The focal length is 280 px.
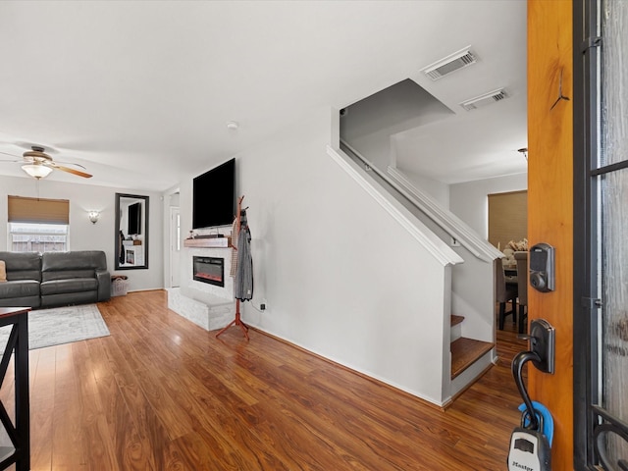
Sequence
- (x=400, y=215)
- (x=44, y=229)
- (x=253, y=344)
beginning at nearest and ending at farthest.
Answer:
(x=400, y=215) < (x=253, y=344) < (x=44, y=229)

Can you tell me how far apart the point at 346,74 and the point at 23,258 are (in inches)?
264

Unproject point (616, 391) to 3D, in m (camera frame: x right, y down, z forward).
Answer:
(0.72, 0.37, 0.67)

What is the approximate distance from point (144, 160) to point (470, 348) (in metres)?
5.18

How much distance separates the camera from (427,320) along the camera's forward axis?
2.11 meters

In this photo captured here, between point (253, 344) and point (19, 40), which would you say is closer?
point (19, 40)

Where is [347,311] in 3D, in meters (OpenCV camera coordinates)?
(0.32, 0.71, 2.65)

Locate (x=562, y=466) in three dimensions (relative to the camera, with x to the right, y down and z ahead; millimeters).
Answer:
(684, 636, 780)

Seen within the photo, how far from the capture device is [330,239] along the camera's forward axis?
282 centimetres

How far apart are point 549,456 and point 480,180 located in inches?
250

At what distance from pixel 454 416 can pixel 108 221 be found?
25.3 ft

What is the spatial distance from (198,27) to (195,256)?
13.6ft

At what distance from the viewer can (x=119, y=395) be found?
2.14 meters

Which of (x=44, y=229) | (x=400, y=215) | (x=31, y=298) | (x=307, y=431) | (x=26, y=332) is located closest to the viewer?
(x=26, y=332)

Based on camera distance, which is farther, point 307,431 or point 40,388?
point 40,388

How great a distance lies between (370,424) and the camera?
5.96 ft

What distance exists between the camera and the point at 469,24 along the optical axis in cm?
173

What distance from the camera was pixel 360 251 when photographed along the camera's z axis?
2.55 metres

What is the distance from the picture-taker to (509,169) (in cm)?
523

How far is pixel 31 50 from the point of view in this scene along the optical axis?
6.50 feet

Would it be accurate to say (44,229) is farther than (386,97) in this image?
Yes

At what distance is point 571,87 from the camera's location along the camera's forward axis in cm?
76

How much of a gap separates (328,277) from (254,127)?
1.94 m
